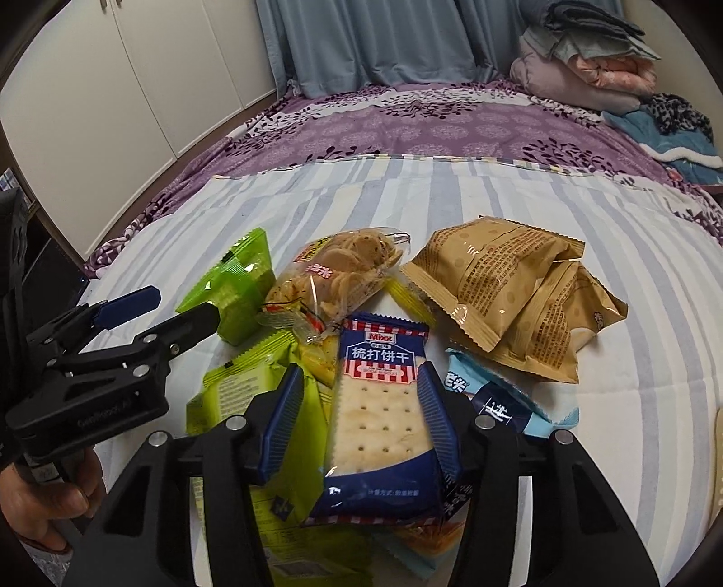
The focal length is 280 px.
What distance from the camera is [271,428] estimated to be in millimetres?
73

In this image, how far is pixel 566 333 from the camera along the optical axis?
0.108m

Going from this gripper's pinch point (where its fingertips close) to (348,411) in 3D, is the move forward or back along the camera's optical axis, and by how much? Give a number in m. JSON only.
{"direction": "back", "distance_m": 0.027}

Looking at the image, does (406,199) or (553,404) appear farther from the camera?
(406,199)

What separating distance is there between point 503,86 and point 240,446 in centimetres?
132.4

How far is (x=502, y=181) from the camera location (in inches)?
11.57

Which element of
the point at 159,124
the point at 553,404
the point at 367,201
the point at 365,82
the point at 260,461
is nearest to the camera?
the point at 260,461

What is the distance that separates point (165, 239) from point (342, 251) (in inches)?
15.85

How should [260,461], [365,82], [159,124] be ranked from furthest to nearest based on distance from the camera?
[365,82]
[159,124]
[260,461]

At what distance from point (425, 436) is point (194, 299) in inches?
5.87

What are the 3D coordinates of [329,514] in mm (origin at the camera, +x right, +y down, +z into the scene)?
(-10, 72, 71)

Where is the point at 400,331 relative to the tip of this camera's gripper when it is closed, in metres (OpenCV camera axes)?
(0.021, -0.018, 0.024)

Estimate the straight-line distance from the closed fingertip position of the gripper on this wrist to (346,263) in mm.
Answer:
67

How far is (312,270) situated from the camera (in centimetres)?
15.7

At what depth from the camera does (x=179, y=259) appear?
319 millimetres

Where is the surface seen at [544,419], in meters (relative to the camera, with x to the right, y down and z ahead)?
(0.085, 0.056, 0.099)

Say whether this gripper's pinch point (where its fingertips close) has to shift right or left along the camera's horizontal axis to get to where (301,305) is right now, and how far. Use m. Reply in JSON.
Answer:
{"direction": "left", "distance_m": 0.034}

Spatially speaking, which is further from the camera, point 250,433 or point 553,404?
point 553,404

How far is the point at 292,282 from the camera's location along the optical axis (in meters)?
0.156

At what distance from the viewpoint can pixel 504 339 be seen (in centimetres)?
13.5

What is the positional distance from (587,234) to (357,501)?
0.946 ft

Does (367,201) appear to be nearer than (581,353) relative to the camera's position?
No

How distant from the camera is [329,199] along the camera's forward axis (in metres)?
0.325

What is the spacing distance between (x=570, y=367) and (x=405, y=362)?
8.6cm

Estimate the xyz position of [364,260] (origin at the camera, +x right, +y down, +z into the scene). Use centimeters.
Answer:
(0.2, -2.3, 17.0)

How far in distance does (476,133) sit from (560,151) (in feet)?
0.706

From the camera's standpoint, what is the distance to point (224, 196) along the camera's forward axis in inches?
20.80
